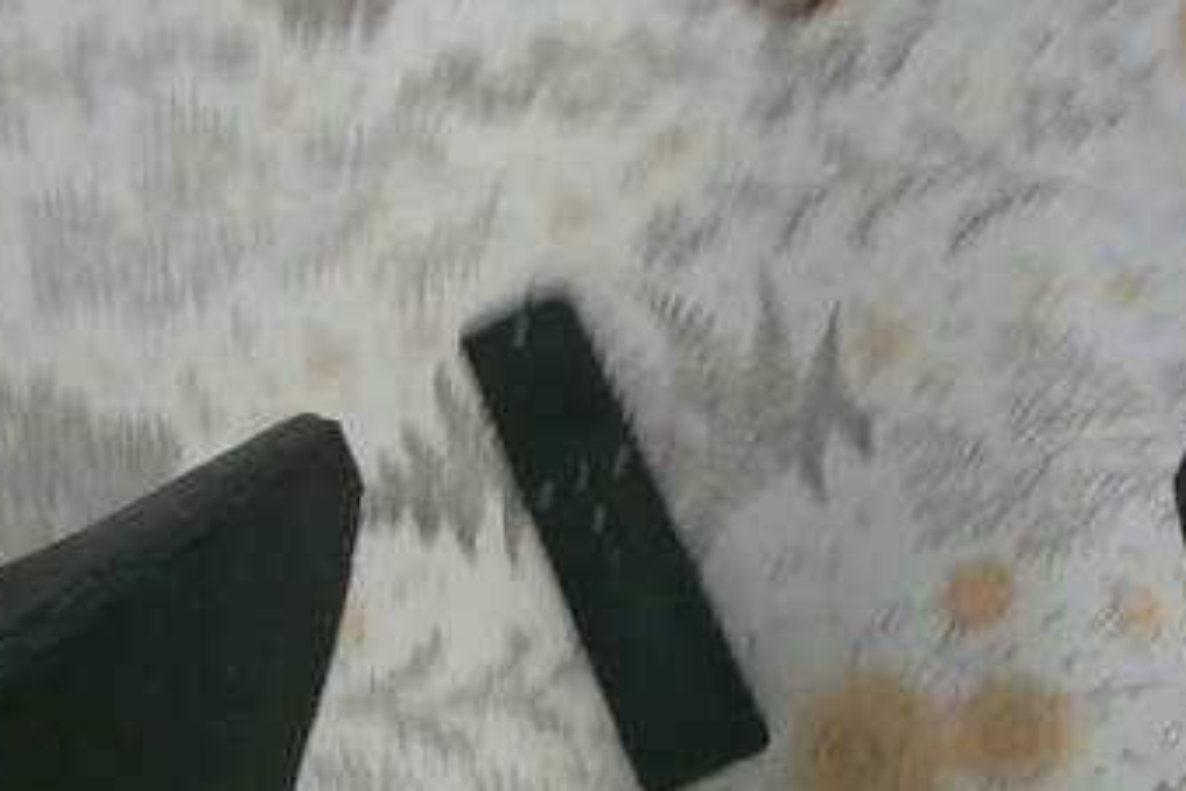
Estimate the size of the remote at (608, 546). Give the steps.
Real size ~ 14.5 cm
Opposite edges: (505, 317), (710, 770)
Size in the image = sqrt((710 - 505)**2 + (770 - 317)**2) = 497 px
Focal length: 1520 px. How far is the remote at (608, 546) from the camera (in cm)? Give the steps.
Distance from the camera = focal length * real size / size in the image = 1520 * 14.5 / 497 = 44.3 cm
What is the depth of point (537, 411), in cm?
44.9
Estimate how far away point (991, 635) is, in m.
0.432
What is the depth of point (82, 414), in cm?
46.2
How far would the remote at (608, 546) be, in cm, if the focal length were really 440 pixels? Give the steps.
Distance from the camera = focal length * real size / size in the image = 440 * 14.5 / 497 = 12.8 cm
